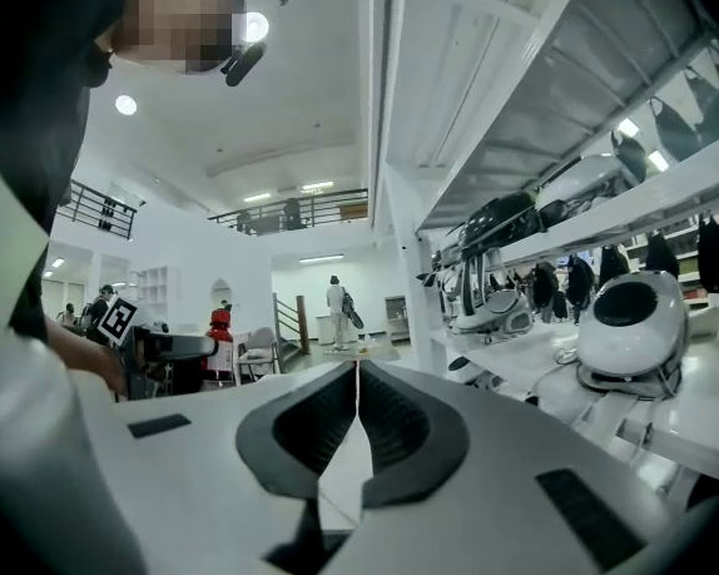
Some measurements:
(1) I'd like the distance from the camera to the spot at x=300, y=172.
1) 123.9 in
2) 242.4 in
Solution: 2)
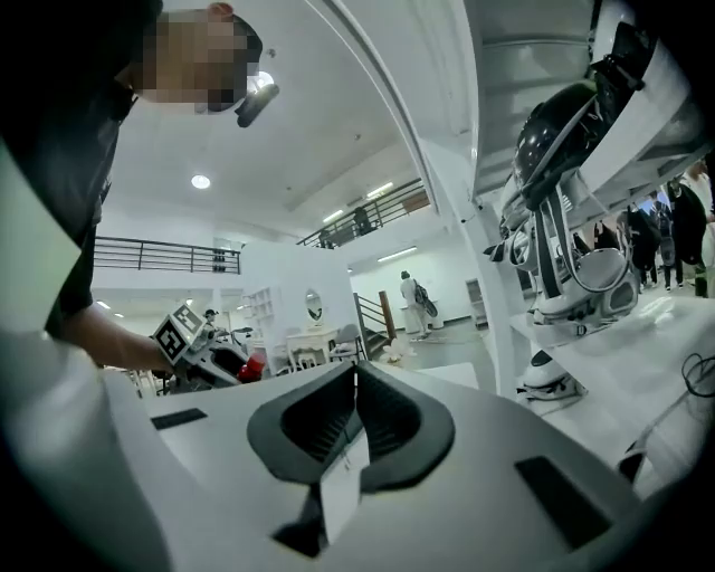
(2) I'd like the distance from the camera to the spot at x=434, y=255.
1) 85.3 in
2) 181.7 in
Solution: 2)
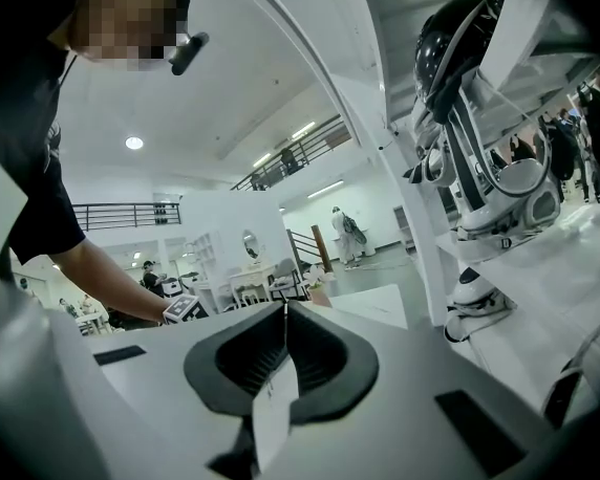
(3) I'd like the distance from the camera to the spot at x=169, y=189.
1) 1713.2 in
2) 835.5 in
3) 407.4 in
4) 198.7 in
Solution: 4)
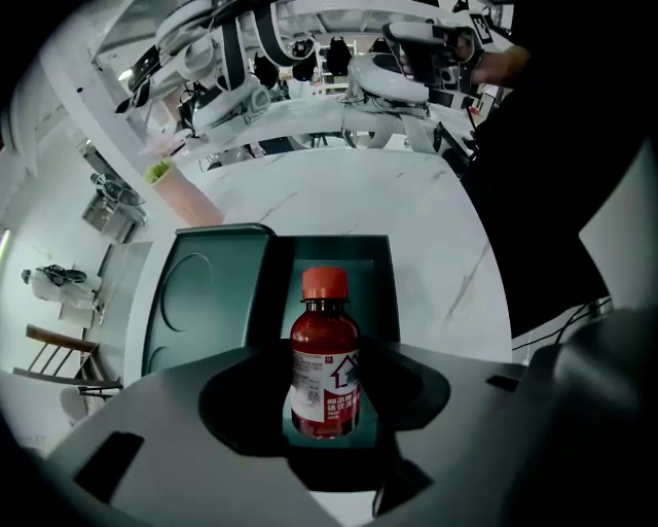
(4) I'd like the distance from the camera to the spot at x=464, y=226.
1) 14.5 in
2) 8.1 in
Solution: 2)
